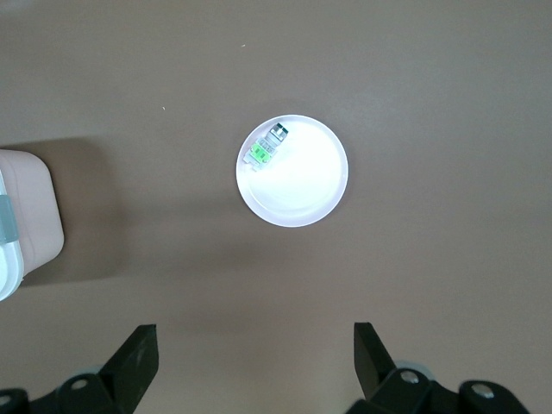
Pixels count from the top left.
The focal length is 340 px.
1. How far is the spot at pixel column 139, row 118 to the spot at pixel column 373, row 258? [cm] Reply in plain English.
The distance separating the spot at pixel column 139, row 118 and the spot at pixel column 373, row 258 is roughly 46.9 cm.
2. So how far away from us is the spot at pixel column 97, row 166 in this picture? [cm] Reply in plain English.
From the lens, the spot at pixel column 97, row 166 is about 57.9 cm away.
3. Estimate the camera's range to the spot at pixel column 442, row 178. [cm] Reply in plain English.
The z-distance from the camera to the spot at pixel column 442, row 178 is 55.9 cm.
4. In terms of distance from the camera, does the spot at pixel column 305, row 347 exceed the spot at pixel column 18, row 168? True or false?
true
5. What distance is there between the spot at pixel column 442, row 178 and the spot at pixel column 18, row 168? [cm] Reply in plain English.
The direct distance between the spot at pixel column 442, row 178 and the spot at pixel column 18, row 168 works out to 66.8 cm.
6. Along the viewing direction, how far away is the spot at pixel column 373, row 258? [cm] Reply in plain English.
From the viewpoint of this photo, the spot at pixel column 373, row 258 is 58.6 cm away.
